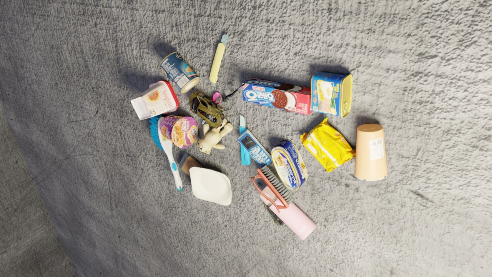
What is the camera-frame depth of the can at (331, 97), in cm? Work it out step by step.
Opposite edges: (331, 72), (331, 114)
True span across the line of sight ~ 10.1 cm
Span in the image = 114 - 72 = 42 px
Focal length ~ 350 px
Distance = focal length * true span / span in the image = 350 * 10.1 / 42 = 84.2 cm
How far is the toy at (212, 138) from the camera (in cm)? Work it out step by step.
Opposite edges: (223, 118), (208, 154)
True span across the line of sight ~ 12.7 cm
Span in the image = sqrt((223 - 208)**2 + (154 - 118)**2) = 39 px
Distance = focal length * true span / span in the image = 350 * 12.7 / 39 = 114.0 cm
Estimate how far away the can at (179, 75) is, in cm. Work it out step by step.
Opposite edges: (165, 56), (192, 87)
True span across the line of sight ~ 13.0 cm
Span in the image = sqrt((192 - 165)**2 + (87 - 56)**2) = 41 px
Distance = focal length * true span / span in the image = 350 * 13.0 / 41 = 111.0 cm
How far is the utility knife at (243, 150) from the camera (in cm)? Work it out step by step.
Opposite edges: (241, 114), (246, 165)
True span across the line of sight ~ 16.4 cm
Span in the image = sqrt((246 - 241)**2 + (165 - 114)**2) = 51 px
Distance = focal length * true span / span in the image = 350 * 16.4 / 51 = 112.5 cm
